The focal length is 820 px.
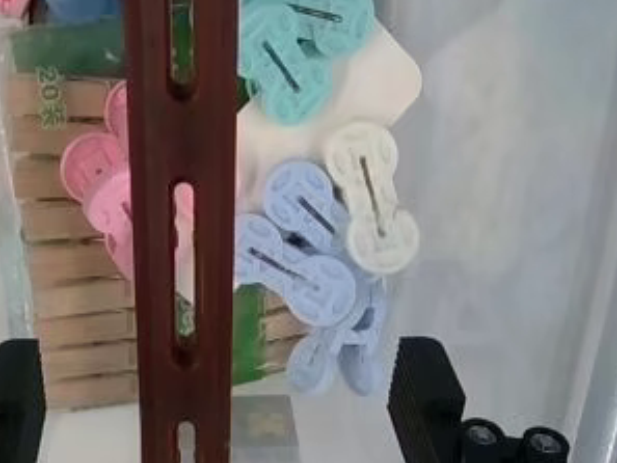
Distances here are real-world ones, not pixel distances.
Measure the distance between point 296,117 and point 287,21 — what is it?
0.112 feet

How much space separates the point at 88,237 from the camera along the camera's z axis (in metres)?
0.297

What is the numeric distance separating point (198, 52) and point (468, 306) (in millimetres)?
240

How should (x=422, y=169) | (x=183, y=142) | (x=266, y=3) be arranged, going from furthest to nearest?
(x=422, y=169) > (x=266, y=3) > (x=183, y=142)

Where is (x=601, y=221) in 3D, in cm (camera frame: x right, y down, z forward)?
(11.2, -0.3, 34.3)

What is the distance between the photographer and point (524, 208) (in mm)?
339

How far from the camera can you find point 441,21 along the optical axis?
311mm

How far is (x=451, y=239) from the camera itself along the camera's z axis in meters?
0.341

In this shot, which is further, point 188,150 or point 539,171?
point 539,171

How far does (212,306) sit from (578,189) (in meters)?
0.221

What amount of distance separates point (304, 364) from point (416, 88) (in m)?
0.110

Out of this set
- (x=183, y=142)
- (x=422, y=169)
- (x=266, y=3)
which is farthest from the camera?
(x=422, y=169)

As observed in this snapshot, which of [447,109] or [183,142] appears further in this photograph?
[447,109]

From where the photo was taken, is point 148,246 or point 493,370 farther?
point 493,370

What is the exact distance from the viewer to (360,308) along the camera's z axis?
317 millimetres

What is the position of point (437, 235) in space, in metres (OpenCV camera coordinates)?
(0.050, 0.002, 0.340)

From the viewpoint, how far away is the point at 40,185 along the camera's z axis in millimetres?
289

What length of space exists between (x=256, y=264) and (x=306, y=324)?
0.034 m

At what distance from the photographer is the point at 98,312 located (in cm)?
30.5

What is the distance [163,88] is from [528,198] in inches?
9.02

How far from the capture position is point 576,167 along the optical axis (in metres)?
0.335

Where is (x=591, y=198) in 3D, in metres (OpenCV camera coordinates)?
(0.107, -0.012, 0.339)

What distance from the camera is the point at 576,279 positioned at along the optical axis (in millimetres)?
352
